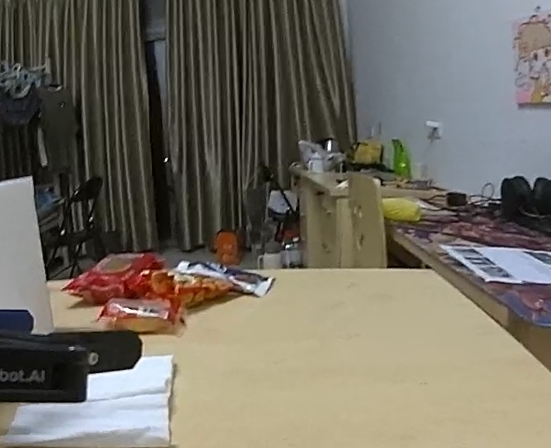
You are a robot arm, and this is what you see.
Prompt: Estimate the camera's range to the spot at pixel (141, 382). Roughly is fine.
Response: 0.3 meters.

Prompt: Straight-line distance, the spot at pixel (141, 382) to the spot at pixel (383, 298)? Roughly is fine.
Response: 0.3 meters.

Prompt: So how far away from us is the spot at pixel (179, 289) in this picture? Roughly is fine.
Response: 0.4 meters.

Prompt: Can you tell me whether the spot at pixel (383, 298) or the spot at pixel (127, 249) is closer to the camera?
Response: The spot at pixel (383, 298).

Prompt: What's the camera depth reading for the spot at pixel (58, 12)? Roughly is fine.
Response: 3.3 meters.

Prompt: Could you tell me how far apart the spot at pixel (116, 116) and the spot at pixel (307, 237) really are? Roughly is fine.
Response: 2.0 meters.

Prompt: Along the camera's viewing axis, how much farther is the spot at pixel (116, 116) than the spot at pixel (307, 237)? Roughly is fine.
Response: 0.9 meters.

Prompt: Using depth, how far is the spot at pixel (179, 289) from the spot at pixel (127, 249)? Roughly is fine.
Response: 3.5 meters.

